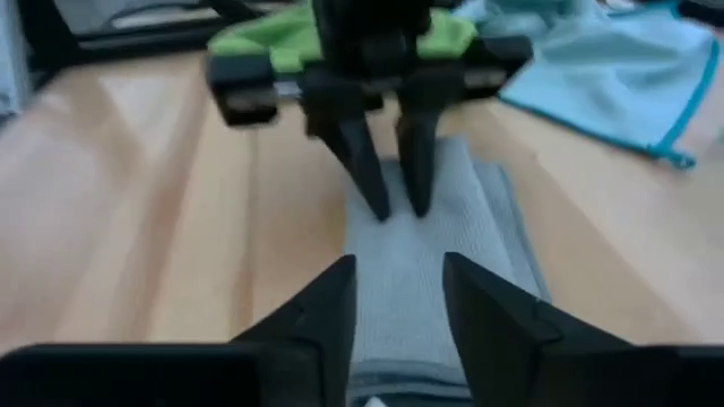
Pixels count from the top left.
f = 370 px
forward gripper travel left to the grey microfiber towel located at (405, 361) - 1.2 cm
planar gripper move to the grey microfiber towel located at (405, 361) - right: 0.5 cm, then down: 4.7 cm
